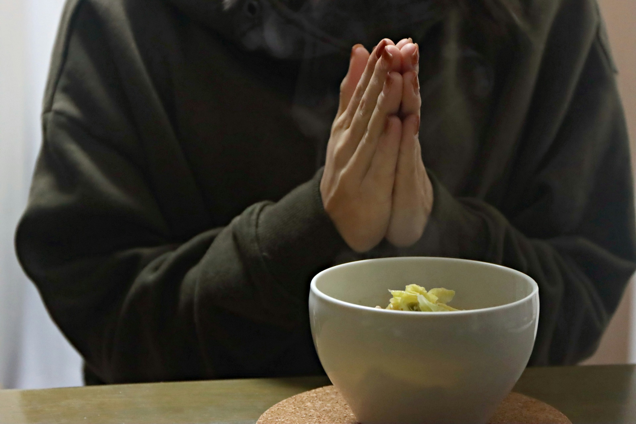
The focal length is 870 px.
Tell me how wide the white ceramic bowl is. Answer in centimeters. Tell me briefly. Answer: Approximately 14.0 centimetres.
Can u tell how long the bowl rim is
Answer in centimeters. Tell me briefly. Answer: I make the bowl rim about 14.9 centimetres.
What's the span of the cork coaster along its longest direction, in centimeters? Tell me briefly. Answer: Around 21.9 centimetres long.
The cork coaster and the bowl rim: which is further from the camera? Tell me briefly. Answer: I think the cork coaster.
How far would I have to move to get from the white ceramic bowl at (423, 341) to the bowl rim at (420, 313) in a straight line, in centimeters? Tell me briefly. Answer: ~1.8 centimetres
